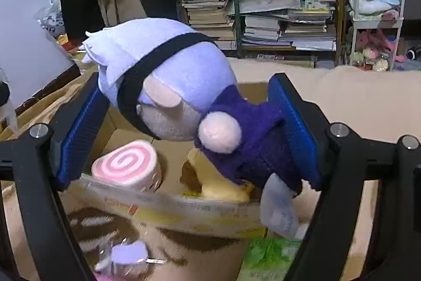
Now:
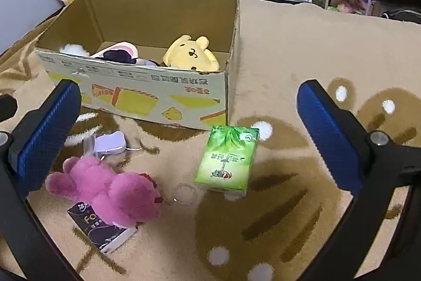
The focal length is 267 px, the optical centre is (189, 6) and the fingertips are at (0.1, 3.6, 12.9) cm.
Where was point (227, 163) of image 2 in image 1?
[268, 280]
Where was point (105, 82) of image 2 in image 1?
[119, 198]
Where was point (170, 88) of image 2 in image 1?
[200, 212]
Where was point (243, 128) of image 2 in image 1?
[285, 241]
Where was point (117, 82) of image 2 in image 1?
[134, 201]
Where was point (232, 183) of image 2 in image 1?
out of view
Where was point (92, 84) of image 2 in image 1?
[104, 197]
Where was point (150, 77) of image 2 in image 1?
[176, 203]
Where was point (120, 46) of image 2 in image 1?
[135, 146]
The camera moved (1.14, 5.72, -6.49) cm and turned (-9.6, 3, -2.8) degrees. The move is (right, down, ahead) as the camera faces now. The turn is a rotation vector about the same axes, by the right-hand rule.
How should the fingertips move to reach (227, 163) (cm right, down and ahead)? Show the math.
Same point in image 1: (268, 280)
Lens distortion: too large to triangulate
Estimated depth ≈ 23.4 cm
Right of the camera ≈ 3.9 cm
Down from the camera ≈ 15.8 cm
Offset = (right, down, depth) - fingertips = (3.9, 15.8, 23.4) - (0.1, 3.6, 12.9) = (3.8, 12.2, 10.5) cm
If I closed now, would that point be between the fingertips? no
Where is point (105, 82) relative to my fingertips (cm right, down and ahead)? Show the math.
Same point in image 1: (119, 198)
Lens distortion: too large to triangulate
Estimated depth ≈ 28.9 cm
Right of the camera ≈ -9.7 cm
Down from the camera ≈ 8.7 cm
Offset = (right, down, depth) - fingertips = (-9.7, 8.7, 28.9) - (0.1, 3.6, 12.9) = (-9.8, 5.1, 16.0) cm
If I closed now, would that point be between the fingertips? no
